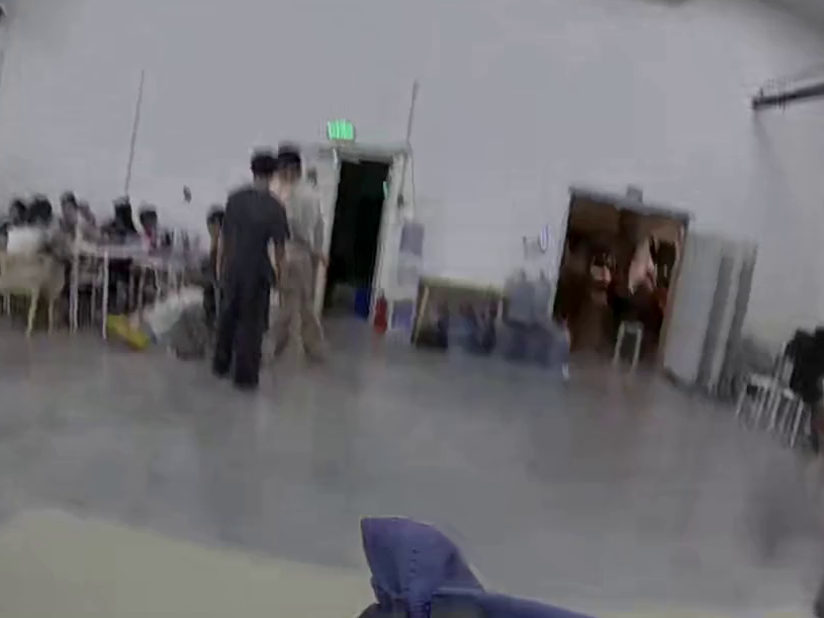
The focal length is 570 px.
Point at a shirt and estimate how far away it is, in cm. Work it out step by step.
Location: (256, 221)
Edge pixels: (255, 186), (255, 280)
Size in pixels = 280 - 186 = 94 px
True size ≈ 64.6 cm
Depth = focal length × true size / size in pixels = 570 × 64.6 / 94 = 391.7 cm
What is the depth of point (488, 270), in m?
6.729
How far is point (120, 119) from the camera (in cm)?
631.6
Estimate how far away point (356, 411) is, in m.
3.966
